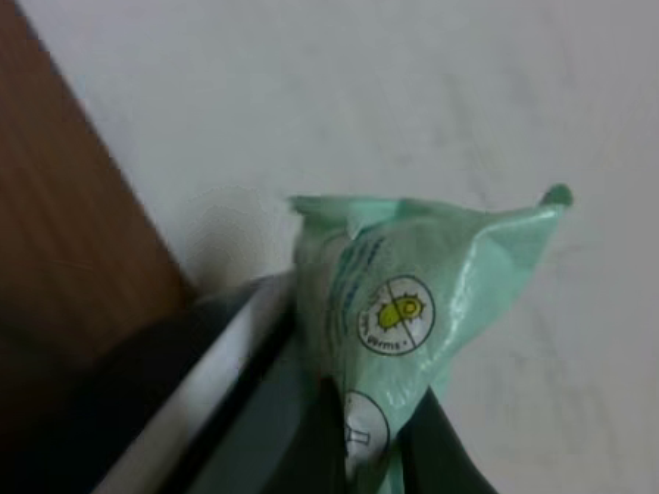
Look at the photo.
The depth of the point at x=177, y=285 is 22.3 cm.
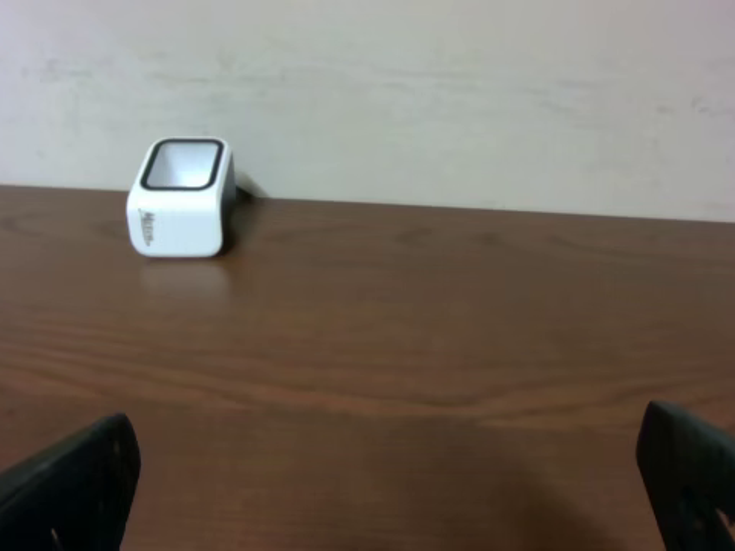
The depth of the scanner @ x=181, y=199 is 45.6 cm.
